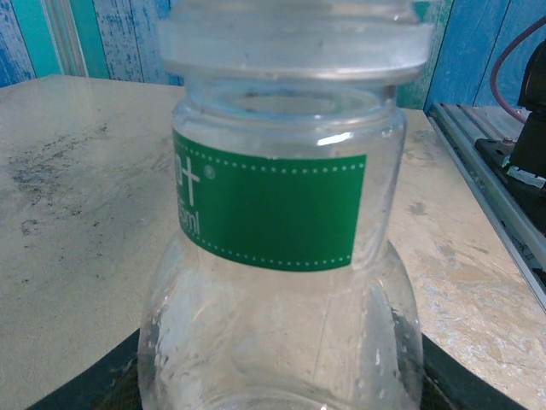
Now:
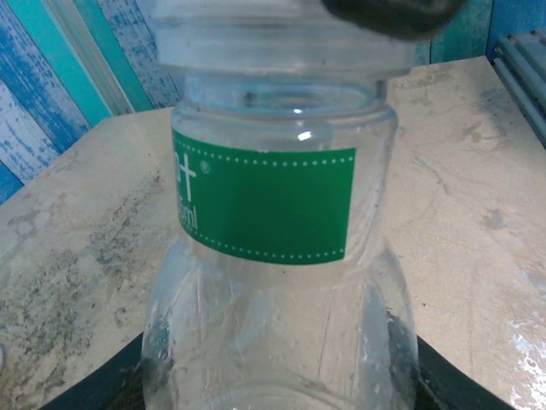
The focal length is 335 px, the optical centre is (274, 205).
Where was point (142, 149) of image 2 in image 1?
[92, 105]
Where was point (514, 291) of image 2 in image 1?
[428, 256]
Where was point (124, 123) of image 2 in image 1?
[75, 82]
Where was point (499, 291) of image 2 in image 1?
[416, 255]
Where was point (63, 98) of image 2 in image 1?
[13, 36]
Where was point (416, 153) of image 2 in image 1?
hidden
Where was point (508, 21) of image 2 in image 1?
[441, 91]
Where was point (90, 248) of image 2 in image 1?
[7, 167]
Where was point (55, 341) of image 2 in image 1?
out of view
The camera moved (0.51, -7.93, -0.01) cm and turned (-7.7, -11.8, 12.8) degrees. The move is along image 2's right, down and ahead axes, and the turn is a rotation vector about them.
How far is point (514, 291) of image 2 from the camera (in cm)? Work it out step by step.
Match in image 1: (428, 256)
Lens distortion: small
Without the rotation = (428, 256) rotated by (7.7, 11.8, -12.8) degrees = (524, 166)
Shift in y = 166 − 291 = -125 px
Pixels from centre = 166 − 205 = -39 px
Depth = (focal length × move down − pixels from centre × move ahead) / shift = (335 × (-7.93) − (-39) × (-0.01)) / (-125) = (-2656.55 − 0.39) / (-125) = -2656.94 / (-125) = 21.3 cm
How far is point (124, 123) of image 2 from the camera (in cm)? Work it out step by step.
Match in image 1: (75, 82)
Lens distortion: small
Without the rotation = (75, 82) rotated by (7.7, 11.8, -12.8) degrees = (127, 82)
Shift in y = 82 − 123 = -41 px
Pixels from centre = 82 − 205 = -123 px
Depth = (focal length × move down − pixels from centre × move ahead) / shift = (335 × (-7.93) − (-123) × (-0.01)) / (-41) = (-2656.55 − 1.23) / (-41) = -2657.78 / (-41) = 64.8 cm
